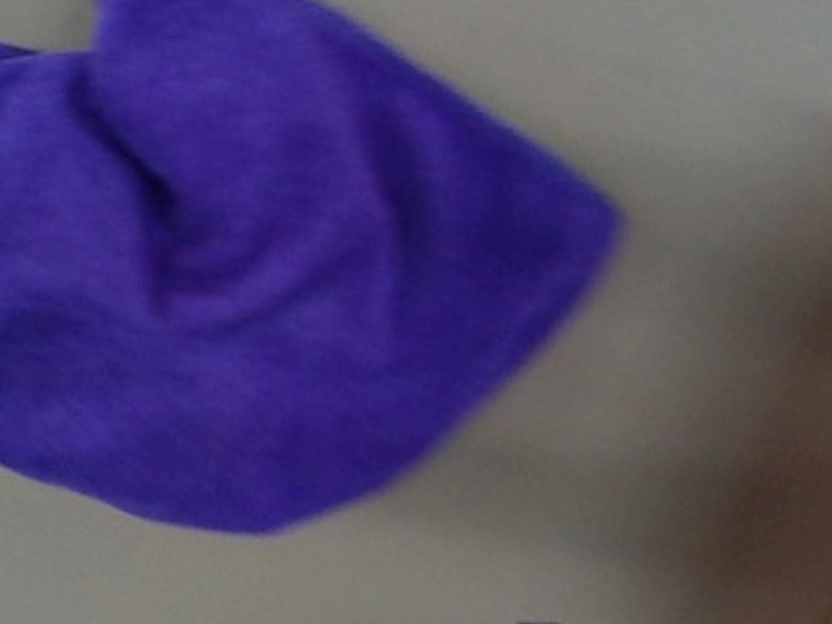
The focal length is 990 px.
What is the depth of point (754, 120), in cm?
29.7
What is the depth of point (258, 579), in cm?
36.2
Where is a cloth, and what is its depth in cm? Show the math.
Location: (217, 281)
Endpoints: (15, 473), (346, 18)
Span in the image = √((346 − 15)² + (473 − 18)²) = 563 px
Physical span ≈ 16.6 cm
Depth = focal length × physical span ÷ span in the image = 990 × 16.6 ÷ 563 = 29.2 cm
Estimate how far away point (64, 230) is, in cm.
27.3
